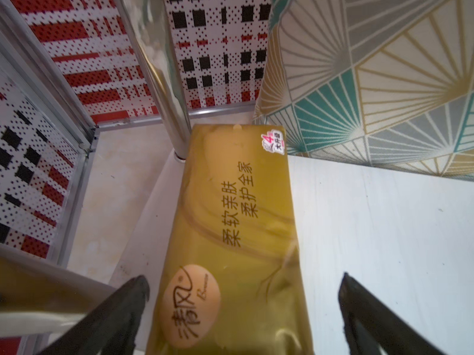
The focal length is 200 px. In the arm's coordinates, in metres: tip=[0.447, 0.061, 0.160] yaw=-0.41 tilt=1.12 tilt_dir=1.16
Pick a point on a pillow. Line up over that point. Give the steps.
Pillow: at (400, 74)
Where the gripper would land: (240, 290)
Offset right in the picture ≈ 0.119 m
Offset up in the picture ≈ 0.128 m
Picture right, in the arm's axes = (cos(yaw), sin(yaw)) = (cos(-0.41), sin(-0.41)) = (0.917, -0.399)
Picture up, in the arm's axes = (-sin(yaw), cos(yaw)) = (0.399, 0.917)
Move = offset right × picture right + offset up × picture up = 0.119 × (0.917, -0.399) + 0.128 × (0.399, 0.917) = (0.160, 0.070) m
Target = tip + move = (0.447, 0.061) + (0.160, 0.070) = (0.607, 0.131) m
Length of the move = √(0.160² + 0.070²) = 0.175 m
Lined up to begin with (within 0.02 m)? 0.175 ≥ 0.02, so no
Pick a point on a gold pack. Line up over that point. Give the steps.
Gold pack: at (235, 228)
Where the gripper would land: (240, 290)
Offset right in the picture ≈ -0.003 m
Offset up in the picture ≈ 0.029 m
Picture right, in the arm's axes = (cos(yaw), sin(yaw)) = (cos(-0.41), sin(-0.41)) = (0.917, -0.399)
Picture up, in the arm's axes = (-sin(yaw), cos(yaw)) = (0.399, 0.917)
Move = offset right × picture right + offset up × picture up = -0.003 × (0.917, -0.399) + 0.029 × (0.399, 0.917) = (0.009, 0.028) m
Target = tip + move = (0.447, 0.061) + (0.009, 0.028) = (0.456, 0.089) m
Length of the move = √(0.009² + 0.028²) = 0.029 m
Lined up to begin with (within 0.02 m)? 0.029 ≥ 0.02, so no
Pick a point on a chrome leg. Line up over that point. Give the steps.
Chrome leg: at (163, 89)
Where the gripper would land: (240, 290)
Offset right in the picture ≈ -0.066 m
Offset up in the picture ≈ 0.145 m
Picture right, in the arm's axes = (cos(yaw), sin(yaw)) = (cos(-0.41), sin(-0.41)) = (0.917, -0.399)
Picture up, in the arm's axes = (-sin(yaw), cos(yaw)) = (0.399, 0.917)
Move = offset right × picture right + offset up × picture up = -0.066 × (0.917, -0.399) + 0.145 × (0.399, 0.917) = (-0.003, 0.159) m
Target = tip + move = (0.447, 0.061) + (-0.003, 0.159) = (0.444, 0.220) m
Length of the move = √((-0.003)² + 0.159²) = 0.159 m
Lined up to begin with (within 0.02 m)? 0.159 ≥ 0.02, so no
